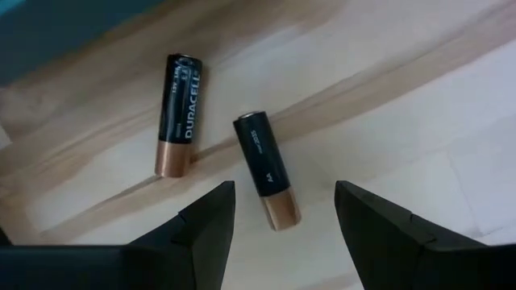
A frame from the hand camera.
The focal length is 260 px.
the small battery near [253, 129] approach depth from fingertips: 0.4 in
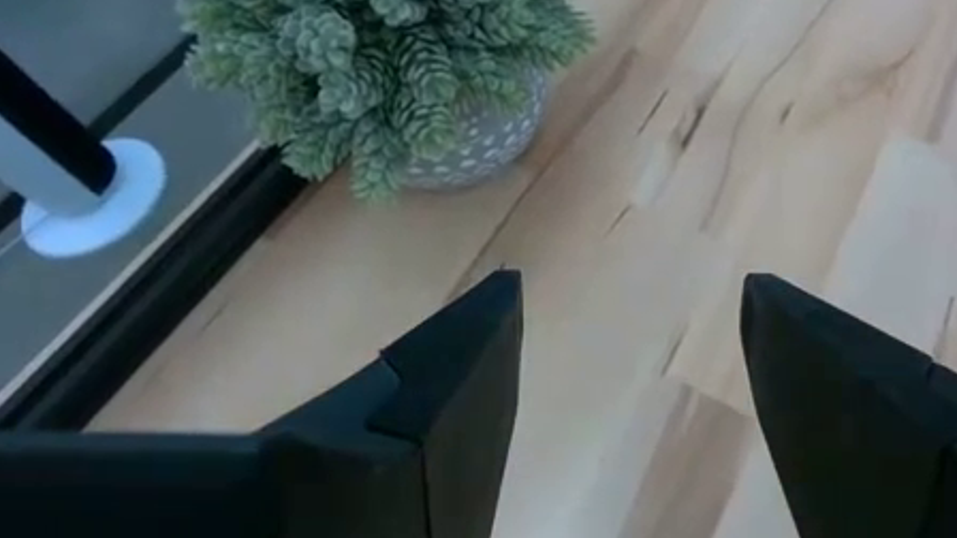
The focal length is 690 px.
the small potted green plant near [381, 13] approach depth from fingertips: 5.2 in
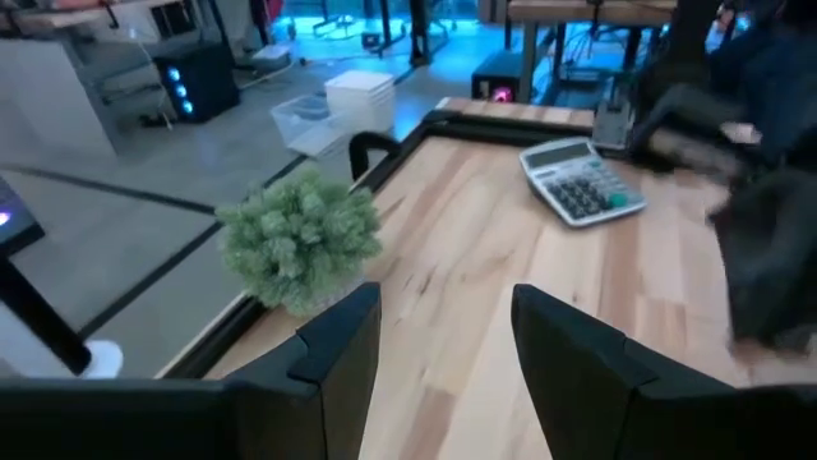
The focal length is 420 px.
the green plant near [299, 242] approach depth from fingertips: 9.8 in
